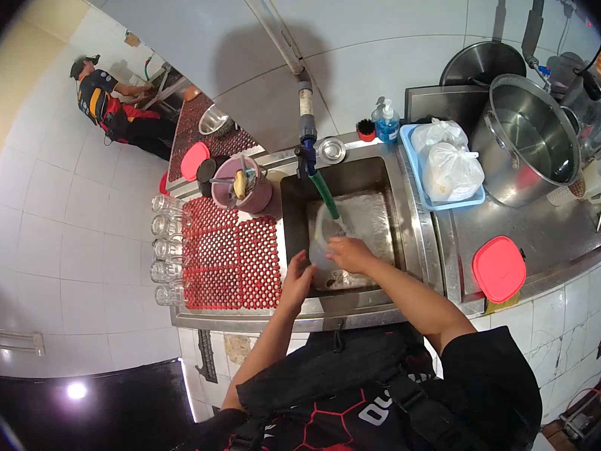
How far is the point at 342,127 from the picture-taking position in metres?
0.69

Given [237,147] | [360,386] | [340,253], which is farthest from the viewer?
[237,147]

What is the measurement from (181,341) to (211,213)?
5.913ft

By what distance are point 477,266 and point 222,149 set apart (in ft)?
3.31

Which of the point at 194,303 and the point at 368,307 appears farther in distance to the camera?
the point at 194,303

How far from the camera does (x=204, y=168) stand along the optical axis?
0.85 meters

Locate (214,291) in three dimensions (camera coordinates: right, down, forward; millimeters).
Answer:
(-311, 238, 773)

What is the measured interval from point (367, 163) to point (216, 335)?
1.77 m

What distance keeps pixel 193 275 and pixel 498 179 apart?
1071 millimetres

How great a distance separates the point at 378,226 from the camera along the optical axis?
888 mm

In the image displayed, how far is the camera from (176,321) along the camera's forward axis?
2.597 feet

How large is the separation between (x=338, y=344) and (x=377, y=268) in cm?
26.3

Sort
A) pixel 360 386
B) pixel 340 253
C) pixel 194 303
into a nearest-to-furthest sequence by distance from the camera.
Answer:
1. pixel 360 386
2. pixel 340 253
3. pixel 194 303

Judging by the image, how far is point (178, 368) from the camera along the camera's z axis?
1679mm

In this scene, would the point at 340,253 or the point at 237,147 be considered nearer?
the point at 340,253

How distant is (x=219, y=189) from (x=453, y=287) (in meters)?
0.74

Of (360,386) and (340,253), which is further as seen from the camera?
(340,253)

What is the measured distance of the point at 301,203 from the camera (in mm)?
980

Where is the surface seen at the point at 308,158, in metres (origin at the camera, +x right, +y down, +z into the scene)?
(0.015, -0.119, 0.397)

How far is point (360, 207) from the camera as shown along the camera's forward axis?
0.92 m

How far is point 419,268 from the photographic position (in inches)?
22.40

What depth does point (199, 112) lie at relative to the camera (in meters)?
1.05

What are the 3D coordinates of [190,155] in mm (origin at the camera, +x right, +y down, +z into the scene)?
(-509, -325, 954)
